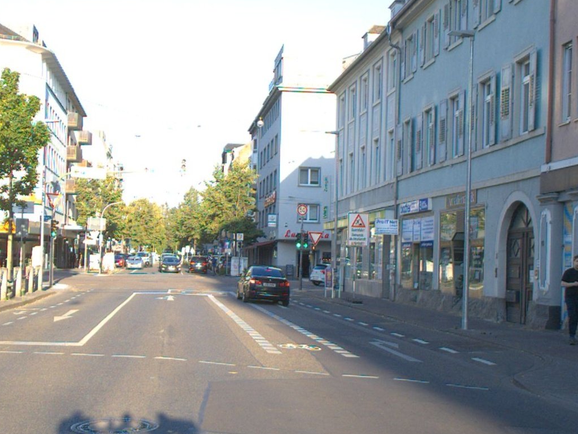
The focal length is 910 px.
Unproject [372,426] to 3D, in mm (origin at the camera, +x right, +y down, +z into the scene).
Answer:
(761, 1838, 8432)

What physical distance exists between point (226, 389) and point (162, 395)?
0.84 meters

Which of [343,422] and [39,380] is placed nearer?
[343,422]

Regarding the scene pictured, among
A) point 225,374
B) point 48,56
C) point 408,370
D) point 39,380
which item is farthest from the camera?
point 48,56

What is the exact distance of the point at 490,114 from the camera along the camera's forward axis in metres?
27.9

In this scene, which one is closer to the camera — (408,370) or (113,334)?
(408,370)

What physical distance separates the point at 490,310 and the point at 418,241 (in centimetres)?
890

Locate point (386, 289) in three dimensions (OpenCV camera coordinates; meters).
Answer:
(4.30, 3.06, 40.98)

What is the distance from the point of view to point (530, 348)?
59.0ft

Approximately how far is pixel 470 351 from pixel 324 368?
5.51 metres

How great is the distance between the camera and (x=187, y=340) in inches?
657

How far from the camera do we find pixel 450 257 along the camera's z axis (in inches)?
1293

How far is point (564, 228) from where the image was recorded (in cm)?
2319

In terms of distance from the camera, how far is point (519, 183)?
84.6 feet

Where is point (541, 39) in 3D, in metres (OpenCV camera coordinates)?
(6.55, -4.41, 24.71)

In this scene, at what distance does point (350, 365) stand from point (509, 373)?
2585 millimetres

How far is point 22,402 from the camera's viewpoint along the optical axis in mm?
9165

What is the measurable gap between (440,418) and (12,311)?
63.1 ft

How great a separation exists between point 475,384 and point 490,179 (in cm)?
1605

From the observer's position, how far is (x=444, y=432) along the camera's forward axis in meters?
8.48

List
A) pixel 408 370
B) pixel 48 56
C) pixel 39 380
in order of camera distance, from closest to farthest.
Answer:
pixel 39 380
pixel 408 370
pixel 48 56

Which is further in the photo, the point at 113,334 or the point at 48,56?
the point at 48,56

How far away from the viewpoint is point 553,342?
1925 cm
